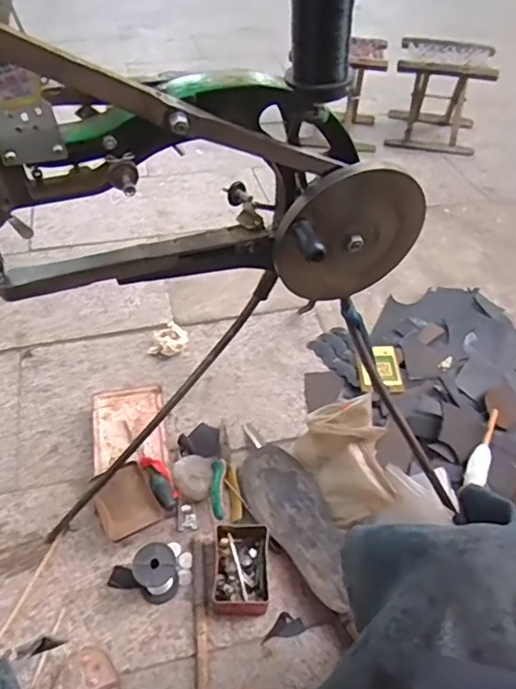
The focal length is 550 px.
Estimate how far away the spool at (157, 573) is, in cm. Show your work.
Endpoints: (155, 542), (155, 604)
Real size ≈ 8.9 cm
Size in pixels = 604 - 542 = 62 px
Depth = focal length × real size / size in pixels = 550 × 8.9 / 62 = 79.0 cm
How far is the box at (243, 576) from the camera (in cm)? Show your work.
Endpoints: (240, 524), (239, 616)
Real size ≈ 13.7 cm
Size in pixels = √((240 - 239)² + (616 - 524)²) = 92 px
Depth = focal length × real size / size in pixels = 550 × 13.7 / 92 = 81.9 cm
